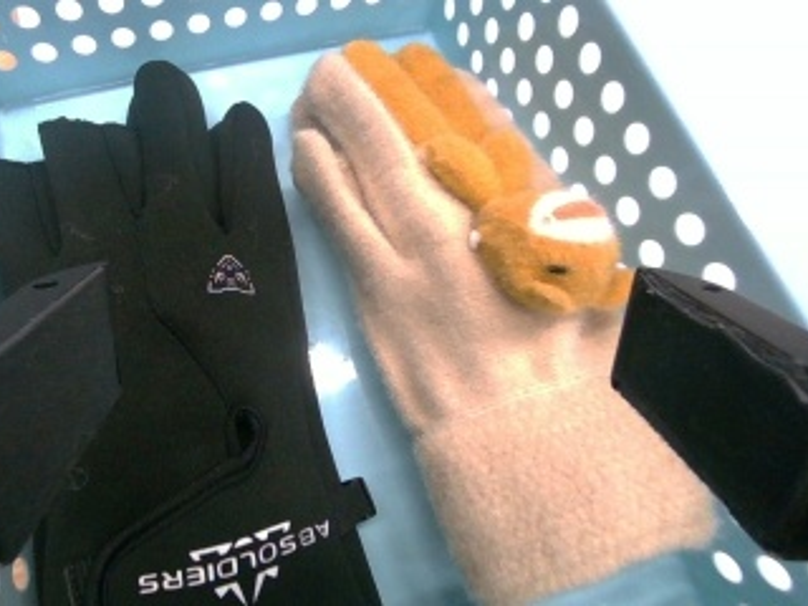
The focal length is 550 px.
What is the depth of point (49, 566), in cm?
13.2
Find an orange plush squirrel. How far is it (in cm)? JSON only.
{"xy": [544, 236], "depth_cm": 14.7}
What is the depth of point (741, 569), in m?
0.155
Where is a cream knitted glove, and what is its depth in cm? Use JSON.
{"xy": [566, 496], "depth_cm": 14.5}
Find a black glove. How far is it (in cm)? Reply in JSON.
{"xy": [208, 513], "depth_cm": 13.5}
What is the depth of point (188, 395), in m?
0.146
